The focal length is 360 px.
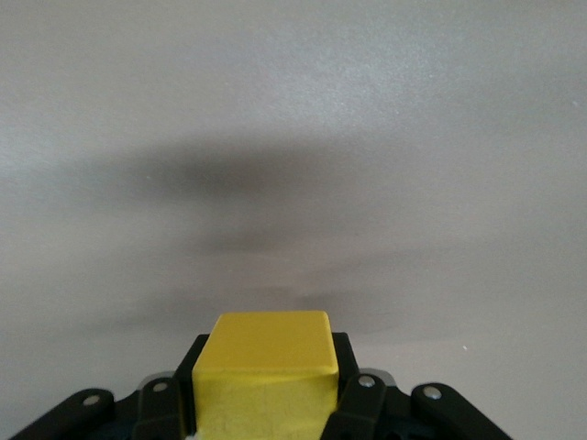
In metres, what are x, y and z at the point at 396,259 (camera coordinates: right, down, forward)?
(0.057, 0.022, 0.202)

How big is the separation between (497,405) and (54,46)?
32.7cm

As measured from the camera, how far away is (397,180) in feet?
0.624

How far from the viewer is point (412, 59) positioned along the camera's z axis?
175 mm

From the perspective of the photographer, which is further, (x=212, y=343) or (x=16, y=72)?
(x=16, y=72)

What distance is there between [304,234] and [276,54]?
94 millimetres

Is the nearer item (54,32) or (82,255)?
(54,32)

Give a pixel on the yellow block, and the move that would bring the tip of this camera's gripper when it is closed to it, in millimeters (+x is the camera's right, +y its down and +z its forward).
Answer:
(266, 367), offset (1, -11, -46)

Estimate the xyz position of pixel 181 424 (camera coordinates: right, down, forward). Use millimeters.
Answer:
(-29, 52, 90)

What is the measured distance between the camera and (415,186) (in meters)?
0.191

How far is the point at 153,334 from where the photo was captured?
213mm

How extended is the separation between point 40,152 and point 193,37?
102 millimetres

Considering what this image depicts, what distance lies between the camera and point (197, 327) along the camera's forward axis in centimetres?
21.2

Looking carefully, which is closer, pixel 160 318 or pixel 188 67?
pixel 188 67

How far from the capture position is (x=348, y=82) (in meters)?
0.178

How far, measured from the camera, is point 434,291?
0.206 m

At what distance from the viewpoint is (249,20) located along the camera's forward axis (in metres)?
0.171

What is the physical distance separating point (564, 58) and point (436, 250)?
0.376ft
